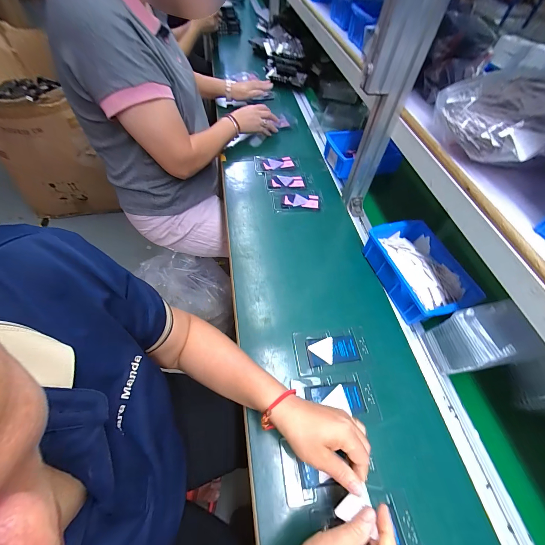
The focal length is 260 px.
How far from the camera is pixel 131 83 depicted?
484mm

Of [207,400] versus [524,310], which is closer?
[524,310]

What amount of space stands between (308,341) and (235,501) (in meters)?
0.750

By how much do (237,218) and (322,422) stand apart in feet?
1.502

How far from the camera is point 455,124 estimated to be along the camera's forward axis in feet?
1.240

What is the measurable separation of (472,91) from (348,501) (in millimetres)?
559

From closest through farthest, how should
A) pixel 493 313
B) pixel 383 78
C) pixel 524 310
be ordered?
pixel 524 310 → pixel 493 313 → pixel 383 78

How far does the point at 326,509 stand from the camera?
32.9 cm

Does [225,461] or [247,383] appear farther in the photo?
[225,461]

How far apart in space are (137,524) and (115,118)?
651 millimetres

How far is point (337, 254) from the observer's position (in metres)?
0.582

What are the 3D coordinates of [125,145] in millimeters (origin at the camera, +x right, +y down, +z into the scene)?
(-353, -305, 627)

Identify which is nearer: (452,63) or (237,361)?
(237,361)

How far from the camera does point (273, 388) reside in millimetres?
341

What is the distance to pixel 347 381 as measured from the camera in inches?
16.41

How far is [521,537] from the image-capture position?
0.335 metres

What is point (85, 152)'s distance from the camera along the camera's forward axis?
4.023 ft

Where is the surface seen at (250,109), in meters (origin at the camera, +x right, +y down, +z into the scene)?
(-0.063, -0.462, 0.739)

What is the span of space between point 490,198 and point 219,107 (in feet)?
3.064

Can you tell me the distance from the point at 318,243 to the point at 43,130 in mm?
1231

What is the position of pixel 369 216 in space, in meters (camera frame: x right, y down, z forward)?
(0.318, -0.185, 0.856)

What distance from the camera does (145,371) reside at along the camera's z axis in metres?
0.287

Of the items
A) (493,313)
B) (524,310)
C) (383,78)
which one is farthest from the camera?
(383,78)
